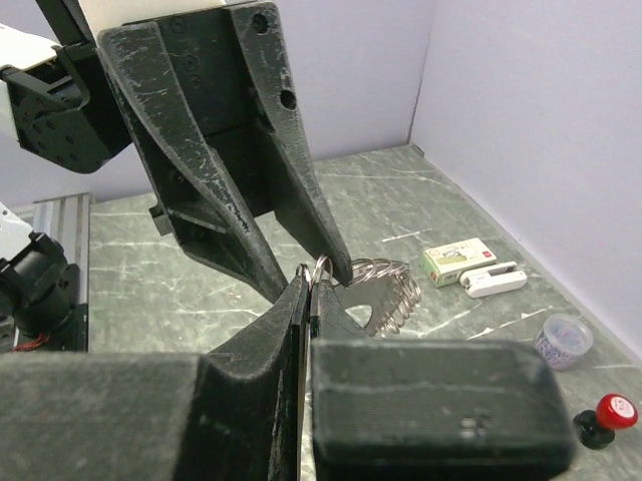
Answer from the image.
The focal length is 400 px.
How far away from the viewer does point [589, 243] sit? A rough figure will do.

61 cm

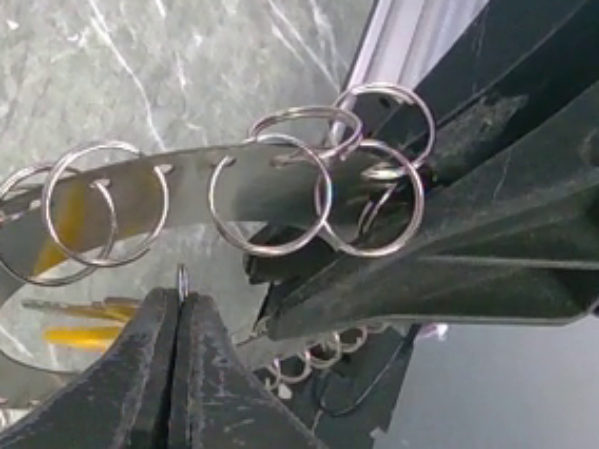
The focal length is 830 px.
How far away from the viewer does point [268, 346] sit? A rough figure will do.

20 cm

